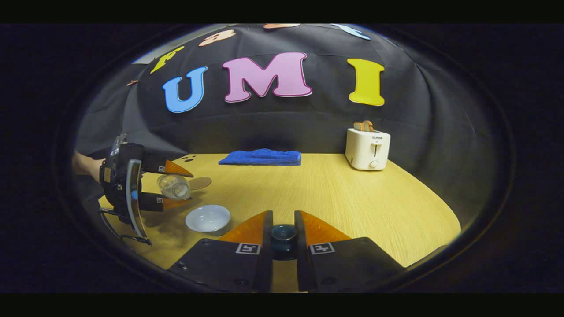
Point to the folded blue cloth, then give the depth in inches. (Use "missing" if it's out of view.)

(x=261, y=157), 24.5 in

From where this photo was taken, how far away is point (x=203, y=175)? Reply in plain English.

The depth of point (x=203, y=175) is 20.2 in.

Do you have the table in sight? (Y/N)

Y.

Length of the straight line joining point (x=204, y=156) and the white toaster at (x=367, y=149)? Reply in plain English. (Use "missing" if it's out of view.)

The direct distance between point (x=204, y=156) and the white toaster at (x=367, y=149) works out to 32.2 in.

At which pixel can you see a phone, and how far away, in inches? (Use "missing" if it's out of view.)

missing

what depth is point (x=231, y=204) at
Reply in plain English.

The estimated depth of point (x=231, y=204) from the camera is 12.9 in.

